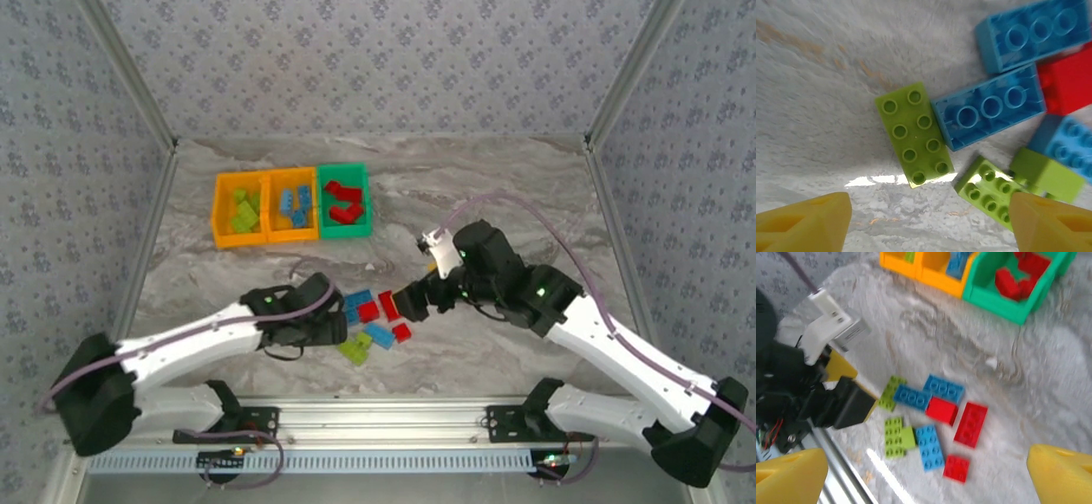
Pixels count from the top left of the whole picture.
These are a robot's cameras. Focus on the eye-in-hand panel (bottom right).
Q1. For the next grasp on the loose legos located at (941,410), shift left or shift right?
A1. right

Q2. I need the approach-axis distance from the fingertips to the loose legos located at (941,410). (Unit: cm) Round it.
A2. Approx. 19 cm.

